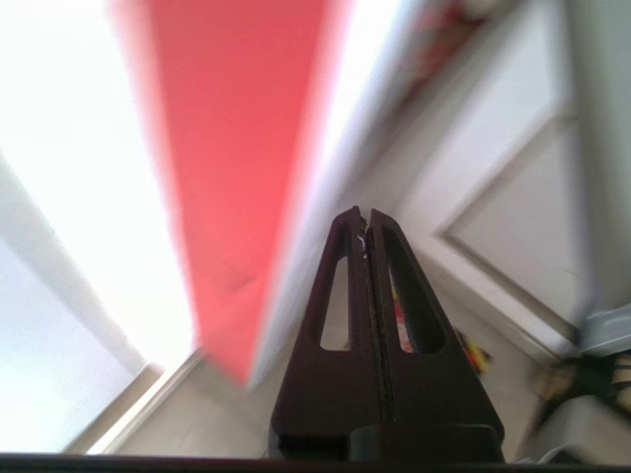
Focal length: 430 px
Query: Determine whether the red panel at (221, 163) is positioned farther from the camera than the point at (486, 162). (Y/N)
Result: N.
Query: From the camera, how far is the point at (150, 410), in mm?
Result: 981 mm.
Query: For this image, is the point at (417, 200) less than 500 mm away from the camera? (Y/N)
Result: N.
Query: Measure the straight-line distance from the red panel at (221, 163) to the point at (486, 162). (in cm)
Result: 79.1 cm.
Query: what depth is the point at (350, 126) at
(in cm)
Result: 24.8 cm.
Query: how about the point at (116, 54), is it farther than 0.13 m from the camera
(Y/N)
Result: Y.
